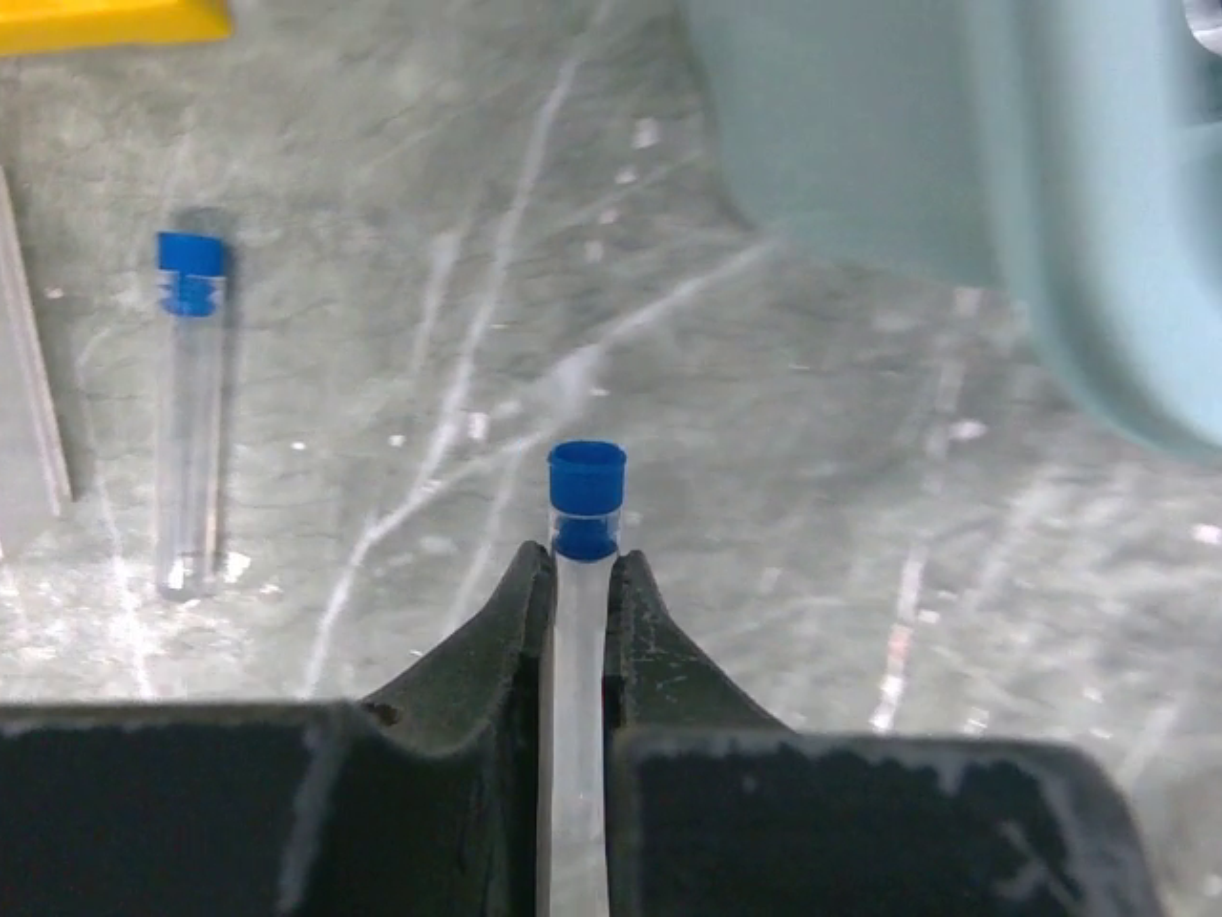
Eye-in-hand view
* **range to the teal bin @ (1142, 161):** 7.0 centimetres
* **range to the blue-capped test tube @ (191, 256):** 17.2 centimetres
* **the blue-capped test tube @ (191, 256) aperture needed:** 1.3 centimetres
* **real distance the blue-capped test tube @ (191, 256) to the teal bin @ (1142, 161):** 17.1 centimetres
